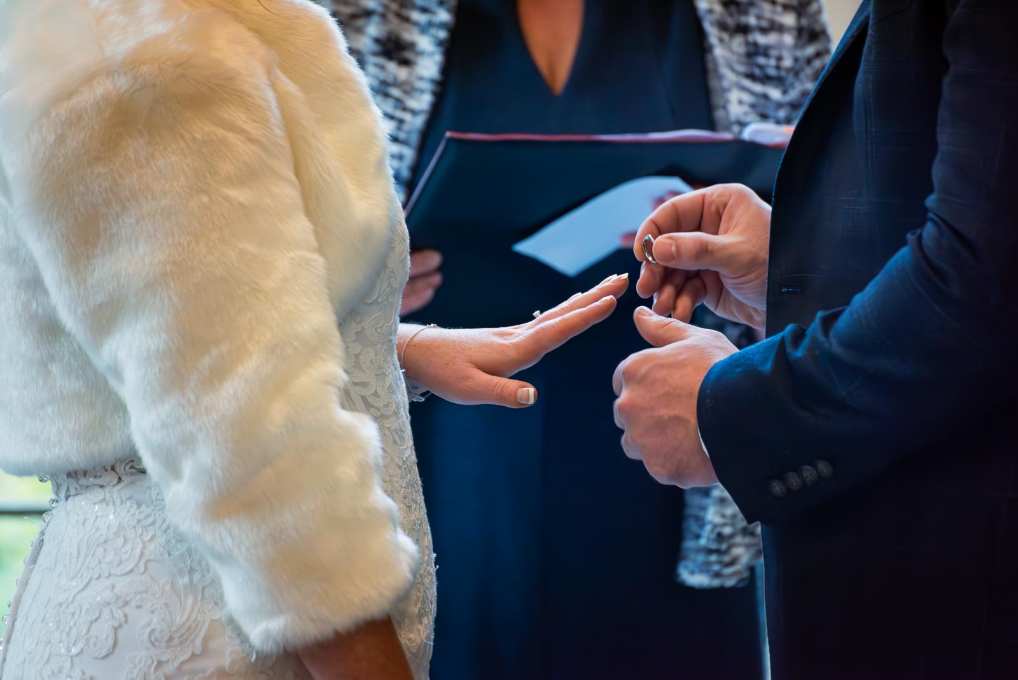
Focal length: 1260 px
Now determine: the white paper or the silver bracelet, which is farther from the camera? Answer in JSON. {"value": "white paper"}
